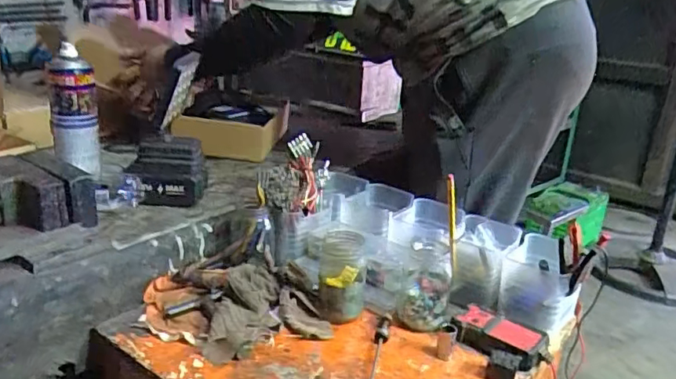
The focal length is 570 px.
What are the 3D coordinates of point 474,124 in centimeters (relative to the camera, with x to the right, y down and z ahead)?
(21.3, -10.3, 89.2)

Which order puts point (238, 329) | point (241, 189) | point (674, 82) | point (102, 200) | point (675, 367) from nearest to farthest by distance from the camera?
point (238, 329) → point (102, 200) → point (241, 189) → point (675, 367) → point (674, 82)

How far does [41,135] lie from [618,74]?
2.021 meters

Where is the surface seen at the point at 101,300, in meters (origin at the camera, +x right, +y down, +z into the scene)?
(-0.292, 0.137, 0.702)

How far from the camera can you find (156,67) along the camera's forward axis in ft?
3.197

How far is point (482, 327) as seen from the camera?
2.302 feet

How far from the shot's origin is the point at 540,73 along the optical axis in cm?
86.3

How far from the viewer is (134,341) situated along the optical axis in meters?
0.674

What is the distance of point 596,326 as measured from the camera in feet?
5.578

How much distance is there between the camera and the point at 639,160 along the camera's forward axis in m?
2.505

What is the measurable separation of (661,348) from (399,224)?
1142mm

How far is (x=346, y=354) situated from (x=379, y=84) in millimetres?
903

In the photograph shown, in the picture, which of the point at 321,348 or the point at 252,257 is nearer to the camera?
the point at 321,348

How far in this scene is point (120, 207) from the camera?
81.2 centimetres

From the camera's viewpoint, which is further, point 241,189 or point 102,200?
point 241,189

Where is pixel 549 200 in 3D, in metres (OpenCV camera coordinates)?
(0.745, 0.037, 2.006)

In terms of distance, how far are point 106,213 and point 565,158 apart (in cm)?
212.0

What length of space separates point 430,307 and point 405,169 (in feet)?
1.477

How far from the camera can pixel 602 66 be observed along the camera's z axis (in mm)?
2162

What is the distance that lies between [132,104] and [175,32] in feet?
1.300

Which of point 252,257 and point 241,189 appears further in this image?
point 241,189

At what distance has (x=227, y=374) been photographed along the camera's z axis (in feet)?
2.069

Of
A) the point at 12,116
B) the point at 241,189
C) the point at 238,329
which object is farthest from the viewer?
the point at 12,116
